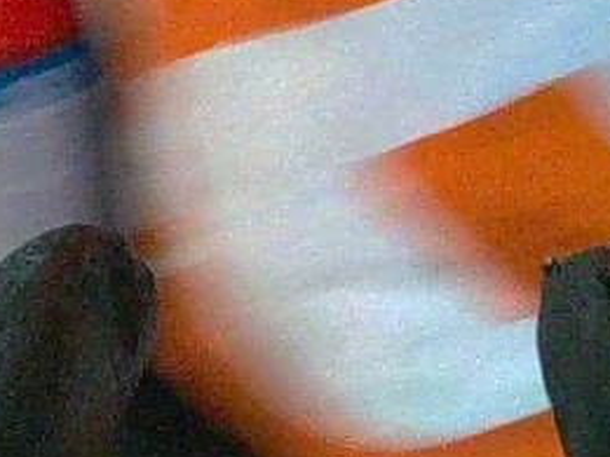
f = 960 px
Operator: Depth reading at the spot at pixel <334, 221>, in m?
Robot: 0.234 m
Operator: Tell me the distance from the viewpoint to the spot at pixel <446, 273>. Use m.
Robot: 0.236 m
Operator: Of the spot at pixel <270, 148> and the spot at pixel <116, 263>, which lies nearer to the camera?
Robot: The spot at pixel <116, 263>
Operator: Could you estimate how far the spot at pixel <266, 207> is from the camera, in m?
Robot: 0.244 m
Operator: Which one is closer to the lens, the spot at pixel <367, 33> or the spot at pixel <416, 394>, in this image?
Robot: The spot at pixel <367, 33>
